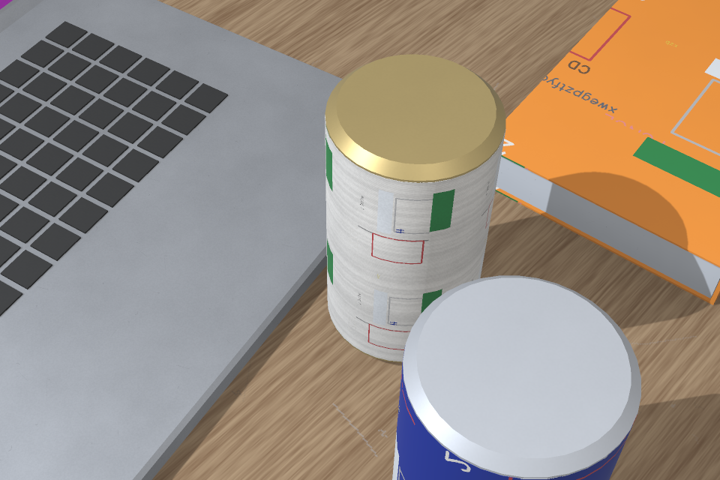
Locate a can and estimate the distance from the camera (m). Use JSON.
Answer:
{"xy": [406, 193], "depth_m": 0.363}

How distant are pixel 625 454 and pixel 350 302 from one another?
128 mm

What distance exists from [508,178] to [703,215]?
9.3 centimetres

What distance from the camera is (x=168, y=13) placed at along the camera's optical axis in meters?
0.582

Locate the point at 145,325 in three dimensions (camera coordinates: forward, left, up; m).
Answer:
(0.446, 0.092, -0.037)

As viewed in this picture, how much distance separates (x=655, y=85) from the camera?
0.530m

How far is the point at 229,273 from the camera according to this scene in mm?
465

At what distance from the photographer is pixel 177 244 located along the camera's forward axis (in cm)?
47.5

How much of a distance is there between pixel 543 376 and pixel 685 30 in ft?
1.018

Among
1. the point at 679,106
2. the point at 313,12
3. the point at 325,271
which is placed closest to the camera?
the point at 325,271

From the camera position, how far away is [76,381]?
0.428m

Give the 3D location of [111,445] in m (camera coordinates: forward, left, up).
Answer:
(0.409, 0.098, -0.081)

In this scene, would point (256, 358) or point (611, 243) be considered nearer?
point (256, 358)

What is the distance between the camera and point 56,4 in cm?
58.6

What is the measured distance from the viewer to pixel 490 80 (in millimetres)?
569

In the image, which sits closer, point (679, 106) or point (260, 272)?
point (260, 272)

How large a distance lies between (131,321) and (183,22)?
20.2 centimetres

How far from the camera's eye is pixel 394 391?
44.1 centimetres
